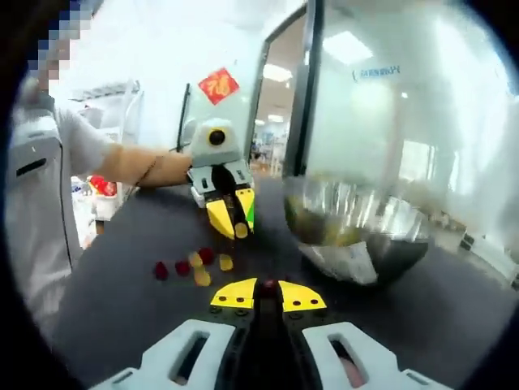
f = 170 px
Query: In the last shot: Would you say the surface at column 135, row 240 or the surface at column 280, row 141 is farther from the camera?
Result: The surface at column 280, row 141.
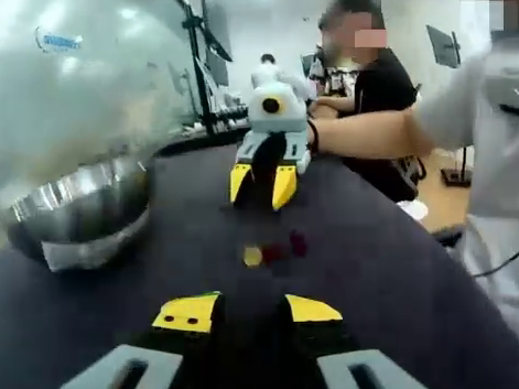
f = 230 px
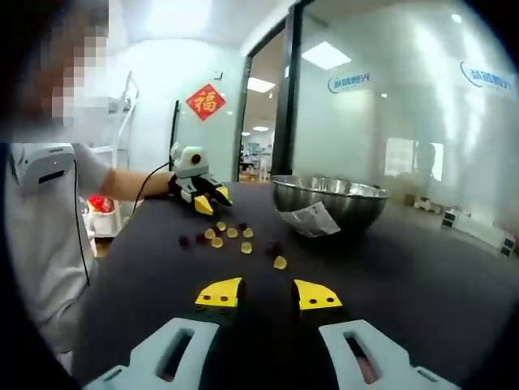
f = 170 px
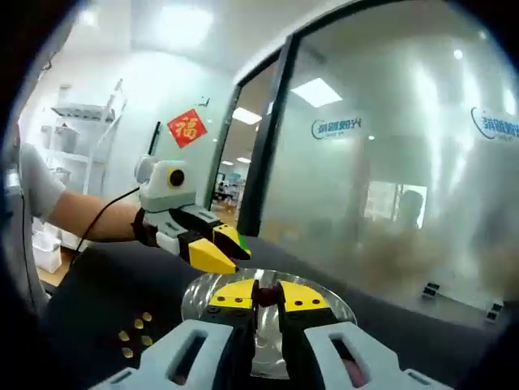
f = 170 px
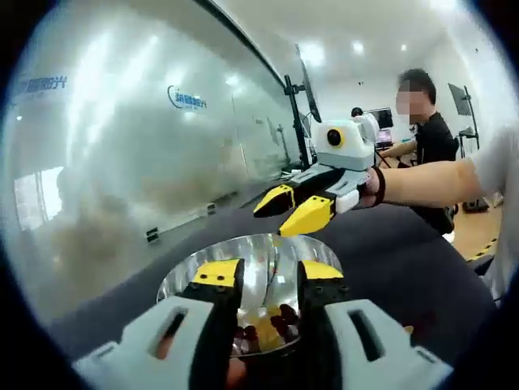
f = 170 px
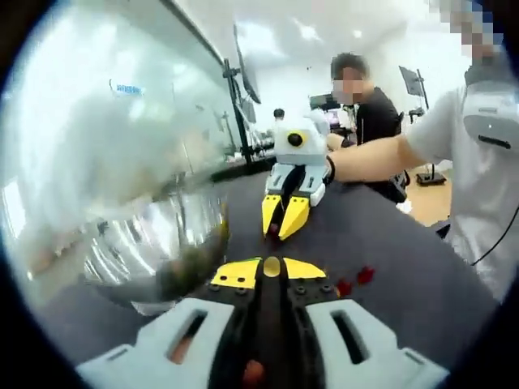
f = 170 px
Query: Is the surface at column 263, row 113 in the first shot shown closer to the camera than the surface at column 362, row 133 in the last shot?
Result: Nope.
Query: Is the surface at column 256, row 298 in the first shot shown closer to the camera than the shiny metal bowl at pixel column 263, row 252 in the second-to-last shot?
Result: Yep.
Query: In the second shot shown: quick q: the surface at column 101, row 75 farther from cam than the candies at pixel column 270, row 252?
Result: Yep.
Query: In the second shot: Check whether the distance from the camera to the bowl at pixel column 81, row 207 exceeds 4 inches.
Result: Yep.
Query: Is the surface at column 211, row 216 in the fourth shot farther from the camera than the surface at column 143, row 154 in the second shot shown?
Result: Nope.
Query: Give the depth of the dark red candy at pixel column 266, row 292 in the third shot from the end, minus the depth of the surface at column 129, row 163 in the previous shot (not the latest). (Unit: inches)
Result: -11.5 inches.
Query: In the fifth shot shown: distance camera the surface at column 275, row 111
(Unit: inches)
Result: 78.8 inches.
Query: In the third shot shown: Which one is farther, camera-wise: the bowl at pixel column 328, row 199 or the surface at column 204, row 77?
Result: The surface at column 204, row 77.
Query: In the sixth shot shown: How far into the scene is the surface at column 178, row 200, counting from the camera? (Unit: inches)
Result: 10.4 inches.
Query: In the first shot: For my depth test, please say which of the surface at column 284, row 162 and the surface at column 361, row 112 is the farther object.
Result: The surface at column 284, row 162.
